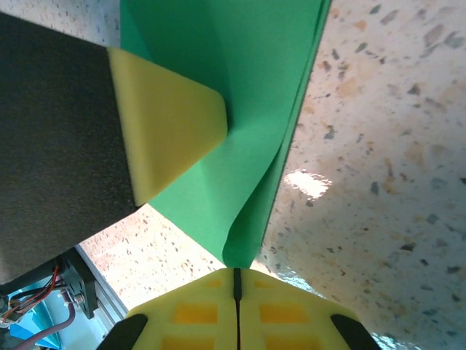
approach-axis distance from fingertips to the green sheet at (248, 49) (inches)	0.8
pre-approach end effector alignment for the green sheet (inches; use signs: + is right and down)	[0.1, -2.7]
